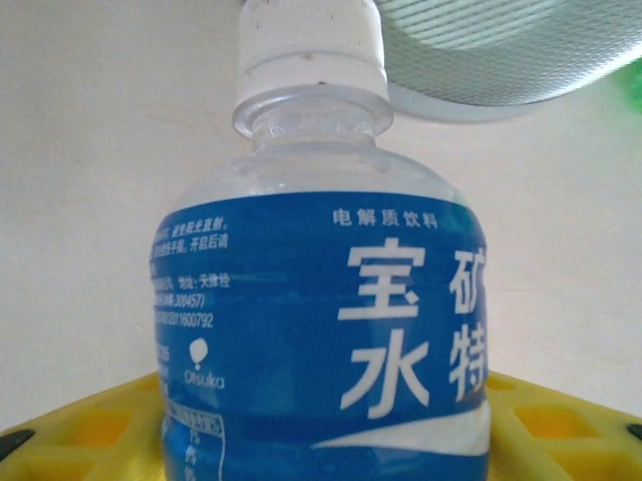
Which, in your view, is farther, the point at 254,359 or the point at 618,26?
the point at 618,26

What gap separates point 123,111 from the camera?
133mm

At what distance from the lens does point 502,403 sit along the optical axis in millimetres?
71

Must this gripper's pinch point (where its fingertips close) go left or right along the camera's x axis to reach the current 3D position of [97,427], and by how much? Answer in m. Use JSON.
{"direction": "left", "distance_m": 0.043}

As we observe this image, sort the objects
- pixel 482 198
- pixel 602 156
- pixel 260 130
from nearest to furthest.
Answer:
pixel 260 130, pixel 482 198, pixel 602 156

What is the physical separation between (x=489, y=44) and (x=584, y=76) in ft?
0.18

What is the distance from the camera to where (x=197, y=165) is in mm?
137

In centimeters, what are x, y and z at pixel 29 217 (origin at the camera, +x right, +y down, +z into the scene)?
(-9.1, -0.7, 12.2)

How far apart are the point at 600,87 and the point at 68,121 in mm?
231

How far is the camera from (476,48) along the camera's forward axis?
0.385 ft

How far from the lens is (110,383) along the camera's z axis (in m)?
0.12

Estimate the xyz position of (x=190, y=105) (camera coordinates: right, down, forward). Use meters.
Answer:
(-0.047, -0.048, 0.139)

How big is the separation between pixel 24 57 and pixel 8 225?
5.6 cm

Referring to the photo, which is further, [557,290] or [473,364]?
[557,290]

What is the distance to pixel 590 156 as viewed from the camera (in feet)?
0.60

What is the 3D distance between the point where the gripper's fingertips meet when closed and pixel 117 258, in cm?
8.1

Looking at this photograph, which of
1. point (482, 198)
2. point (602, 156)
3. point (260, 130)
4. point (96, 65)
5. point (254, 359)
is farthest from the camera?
point (602, 156)

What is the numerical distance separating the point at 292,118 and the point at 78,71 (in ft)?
0.33

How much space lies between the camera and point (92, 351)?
4.80 inches

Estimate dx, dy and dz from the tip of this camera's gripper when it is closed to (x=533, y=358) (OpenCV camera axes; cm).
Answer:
(8.6, 1.4, 6.8)

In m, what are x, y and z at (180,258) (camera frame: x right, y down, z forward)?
(-0.022, 0.003, 0.062)

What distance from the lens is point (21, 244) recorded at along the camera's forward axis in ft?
0.40

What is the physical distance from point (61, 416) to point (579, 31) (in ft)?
0.51

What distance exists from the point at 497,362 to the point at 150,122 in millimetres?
159

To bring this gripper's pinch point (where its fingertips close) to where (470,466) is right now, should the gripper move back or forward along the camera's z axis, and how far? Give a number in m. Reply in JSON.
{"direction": "back", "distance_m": 0.037}

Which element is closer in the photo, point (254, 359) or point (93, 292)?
point (254, 359)

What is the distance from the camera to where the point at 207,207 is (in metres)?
0.06
